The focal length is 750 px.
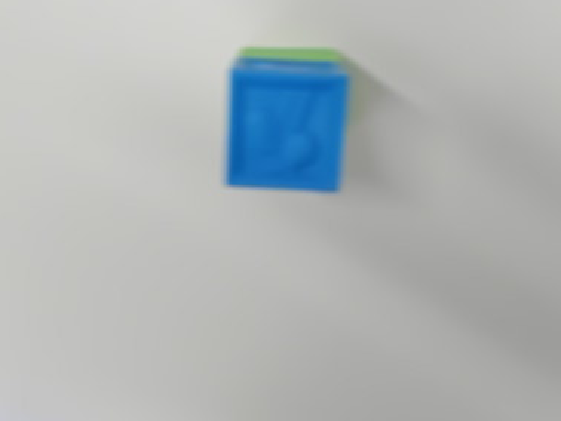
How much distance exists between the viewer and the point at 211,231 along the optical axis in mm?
460

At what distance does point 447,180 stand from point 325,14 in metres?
0.122

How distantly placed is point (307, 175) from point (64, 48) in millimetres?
179

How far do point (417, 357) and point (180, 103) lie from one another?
0.220 meters

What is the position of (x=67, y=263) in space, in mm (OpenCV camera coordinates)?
(-132, 33, 468)

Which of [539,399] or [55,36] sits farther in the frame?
[539,399]

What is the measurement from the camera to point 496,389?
1.607 feet

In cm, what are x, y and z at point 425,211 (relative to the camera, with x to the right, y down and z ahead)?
(8.8, 0.0, 45.4)

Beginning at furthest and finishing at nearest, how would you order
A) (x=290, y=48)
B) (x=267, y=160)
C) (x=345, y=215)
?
(x=345, y=215) → (x=290, y=48) → (x=267, y=160)

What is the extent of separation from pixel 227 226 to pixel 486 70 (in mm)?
178

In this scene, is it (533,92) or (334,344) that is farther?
(334,344)

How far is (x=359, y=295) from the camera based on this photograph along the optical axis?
1.547 feet

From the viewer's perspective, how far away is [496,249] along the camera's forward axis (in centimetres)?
46.1

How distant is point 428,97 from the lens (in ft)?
1.423

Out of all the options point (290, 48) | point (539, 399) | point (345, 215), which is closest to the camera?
point (290, 48)

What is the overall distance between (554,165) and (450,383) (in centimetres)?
15.5

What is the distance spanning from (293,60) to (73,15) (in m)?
0.130

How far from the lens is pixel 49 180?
1.484 ft

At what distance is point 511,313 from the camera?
1.554 ft

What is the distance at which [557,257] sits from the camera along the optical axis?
462mm

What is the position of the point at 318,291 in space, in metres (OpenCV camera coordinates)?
(0.024, 0.051, 0.471)

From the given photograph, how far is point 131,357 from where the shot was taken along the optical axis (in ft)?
1.597
